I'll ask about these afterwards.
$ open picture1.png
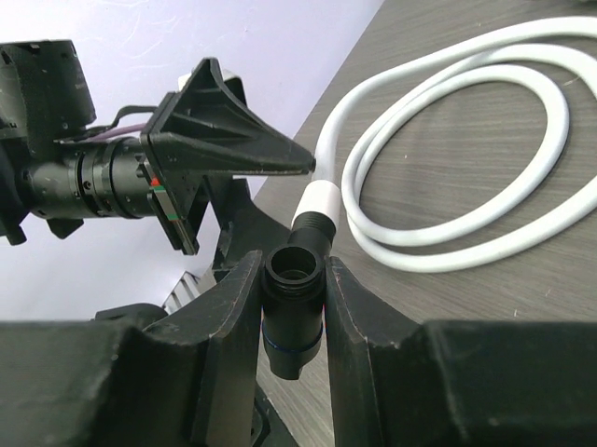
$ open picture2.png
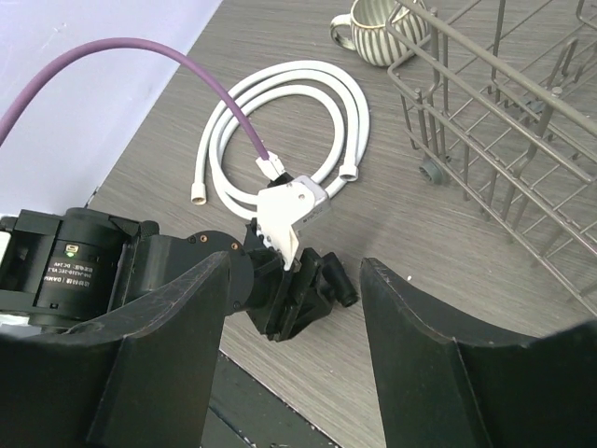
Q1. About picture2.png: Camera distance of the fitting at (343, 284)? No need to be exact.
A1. 41 cm

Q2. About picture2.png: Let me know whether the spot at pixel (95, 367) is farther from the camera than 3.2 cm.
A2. yep

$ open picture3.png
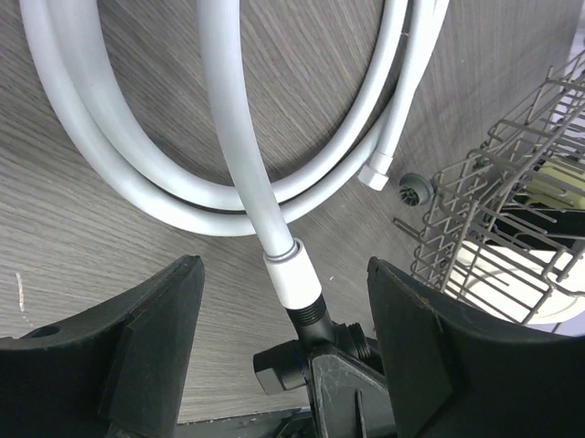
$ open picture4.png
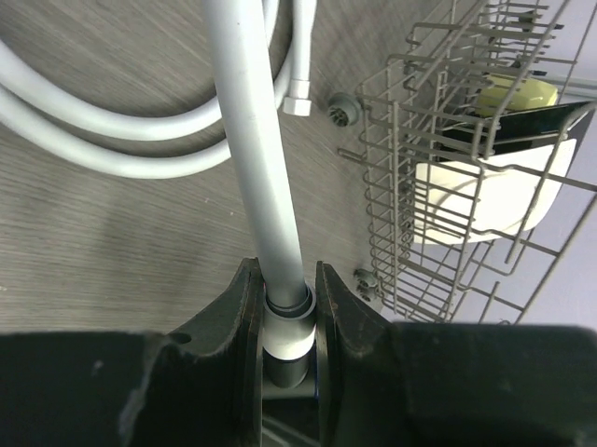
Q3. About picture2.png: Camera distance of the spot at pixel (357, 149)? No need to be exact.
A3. 47 cm

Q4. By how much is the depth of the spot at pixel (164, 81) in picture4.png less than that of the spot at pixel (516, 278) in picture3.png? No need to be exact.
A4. 27 cm

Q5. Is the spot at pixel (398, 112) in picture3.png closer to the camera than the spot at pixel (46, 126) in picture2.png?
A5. yep

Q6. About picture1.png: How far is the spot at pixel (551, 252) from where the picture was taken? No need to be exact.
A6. 23 cm

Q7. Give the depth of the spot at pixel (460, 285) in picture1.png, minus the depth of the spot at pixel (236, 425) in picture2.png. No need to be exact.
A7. -16 cm

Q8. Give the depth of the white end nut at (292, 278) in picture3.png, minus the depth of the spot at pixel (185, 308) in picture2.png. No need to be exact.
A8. 7 cm

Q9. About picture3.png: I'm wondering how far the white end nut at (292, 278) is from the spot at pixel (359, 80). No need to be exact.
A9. 16 cm

